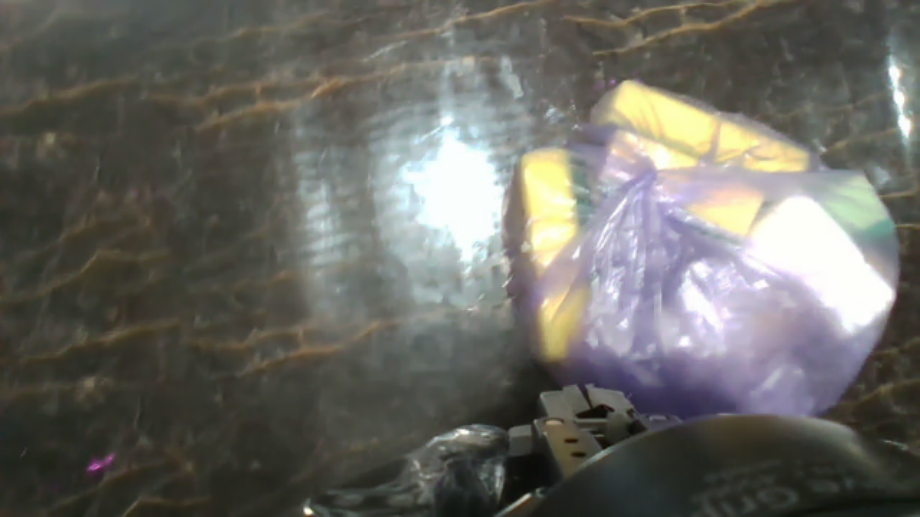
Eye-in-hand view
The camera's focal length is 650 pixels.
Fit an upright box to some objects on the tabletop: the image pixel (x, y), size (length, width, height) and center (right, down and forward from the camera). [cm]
1. purple plastic bag: [682, 315]; [16.6, 11.7, 12.4]; [11.2, 0.9, 32.6] cm

